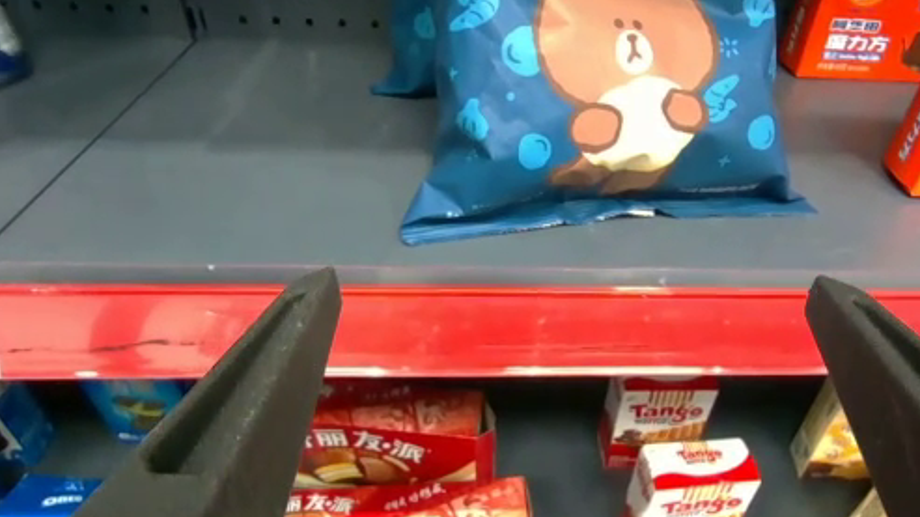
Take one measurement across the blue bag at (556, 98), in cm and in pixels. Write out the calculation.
Real size ≈ 15.9 cm
Edge pixels: (440, 108), (771, 82)
Size in pixels = √((771 − 440)² + (108 − 82)²) = 332 px
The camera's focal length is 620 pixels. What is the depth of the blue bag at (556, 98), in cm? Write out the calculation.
Distance from the camera = focal length × real size / size in pixels = 620 × 15.9 / 332 = 29.7 cm
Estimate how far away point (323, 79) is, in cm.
42.6
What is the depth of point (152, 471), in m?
0.076
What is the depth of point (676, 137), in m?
0.301
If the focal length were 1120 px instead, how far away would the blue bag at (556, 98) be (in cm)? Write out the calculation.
Distance from the camera = focal length × real size / size in pixels = 1120 × 15.9 / 332 = 53.6 cm
